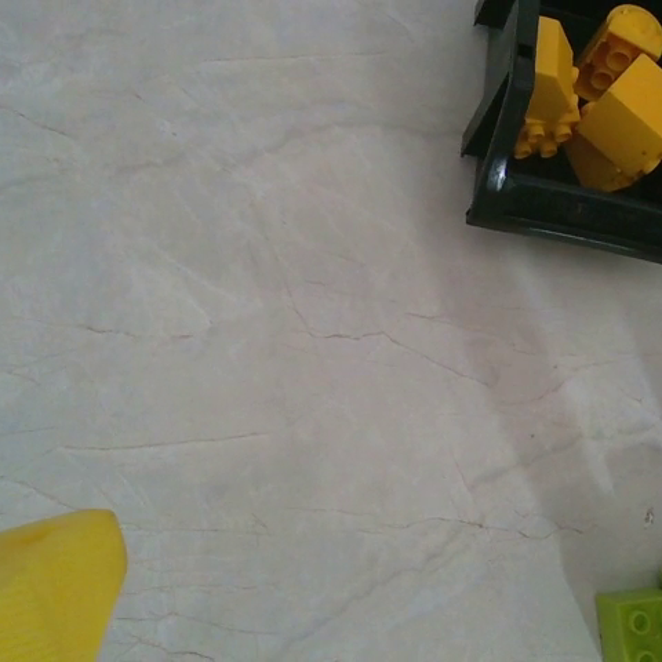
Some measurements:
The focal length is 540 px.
Gripper yanks the square green brick at pixel (640, 621) sideways, camera view: which way does it go, left or right?
A) right
B) left
Answer:
B
If this photo were printed on thin paper and viewed from the printed side, on which side would the black bin at pixel (659, 219) be: left or right?
A) left
B) right
Answer:
B
